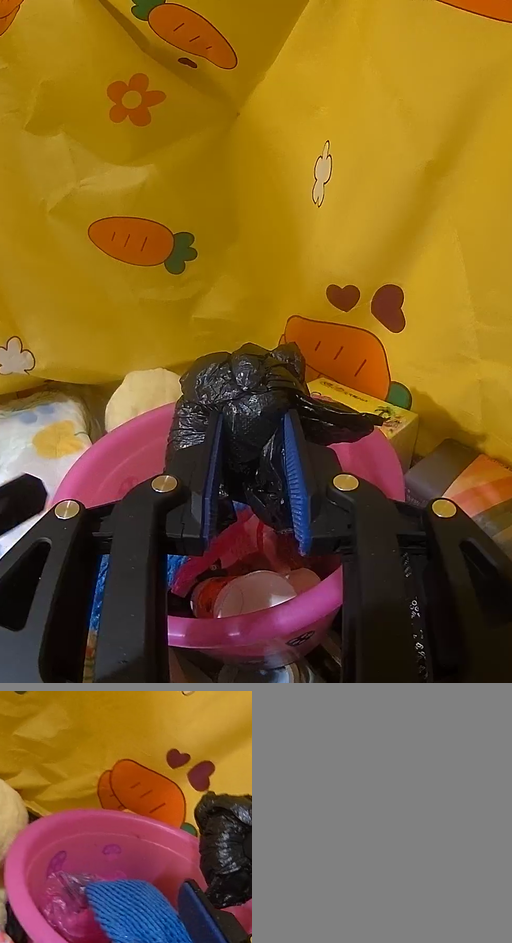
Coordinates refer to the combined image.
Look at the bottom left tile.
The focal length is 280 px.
Looking through the camera, pixel (204, 751) is about 39.1 cm away.
The bag located at (231, 851) and pixel (146, 826) are 17.2 cm apart.
The camera is separated from the bag located at (231, 851) by 17.9 cm.
Out of pixel (18, 797) and pixel (45, 926), the one further from the camera is pixel (18, 797).
The segment joining pixel (18, 797) and pixel (22, 757) has a length of 13.9 cm.
The nearer to the camera, of pixel (22, 757) and pixel (131, 851), is pixel (131, 851).
From where the picture was taken, pixel (146, 826) is about 34.4 cm away.
